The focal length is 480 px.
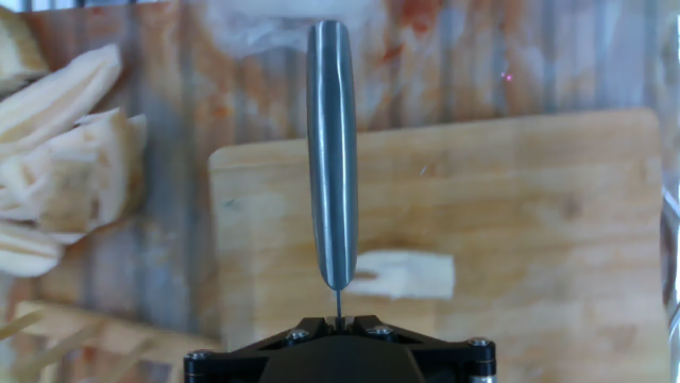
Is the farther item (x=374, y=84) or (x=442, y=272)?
(x=374, y=84)

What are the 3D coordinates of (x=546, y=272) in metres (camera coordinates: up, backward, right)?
(-0.056, -0.360, 0.151)

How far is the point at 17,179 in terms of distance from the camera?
320 mm

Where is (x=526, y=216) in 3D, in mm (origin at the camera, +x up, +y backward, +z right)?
(-14, -358, 136)

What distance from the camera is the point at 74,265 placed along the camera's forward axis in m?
0.372

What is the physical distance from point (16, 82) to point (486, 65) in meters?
0.351

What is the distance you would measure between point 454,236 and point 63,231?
10.78 inches

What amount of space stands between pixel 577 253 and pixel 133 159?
33.2 centimetres

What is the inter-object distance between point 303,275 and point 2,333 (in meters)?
0.236

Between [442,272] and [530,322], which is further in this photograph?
[530,322]

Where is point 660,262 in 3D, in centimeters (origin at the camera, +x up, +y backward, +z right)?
(-4.8, -36.1, 23.8)

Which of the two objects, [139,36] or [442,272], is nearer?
[442,272]

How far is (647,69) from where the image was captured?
37.2 cm

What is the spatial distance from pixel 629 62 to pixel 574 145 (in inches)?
3.30

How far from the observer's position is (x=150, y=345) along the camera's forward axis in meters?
0.358

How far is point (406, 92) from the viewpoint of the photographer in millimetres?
371

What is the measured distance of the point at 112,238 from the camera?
372 millimetres

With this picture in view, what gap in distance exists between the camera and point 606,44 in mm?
371

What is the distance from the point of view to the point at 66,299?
0.373 m

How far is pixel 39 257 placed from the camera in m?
0.348

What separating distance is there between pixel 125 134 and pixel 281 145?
10.7 cm
